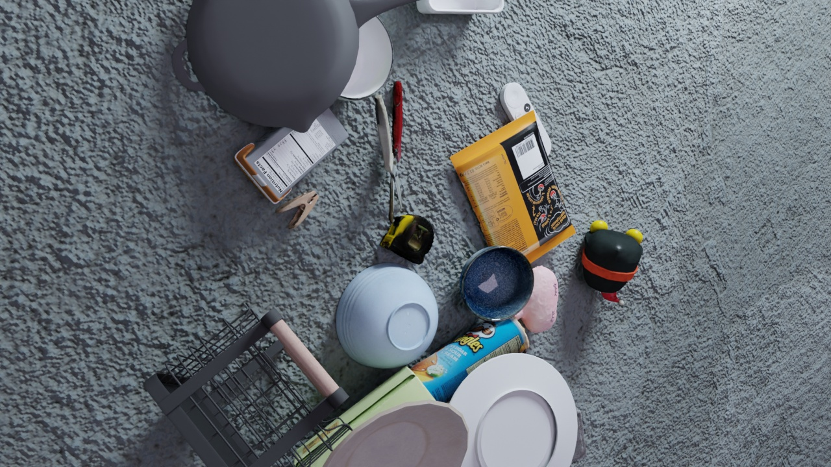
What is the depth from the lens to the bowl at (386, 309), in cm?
81.6
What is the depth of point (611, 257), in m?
0.96
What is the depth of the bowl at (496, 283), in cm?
89.7
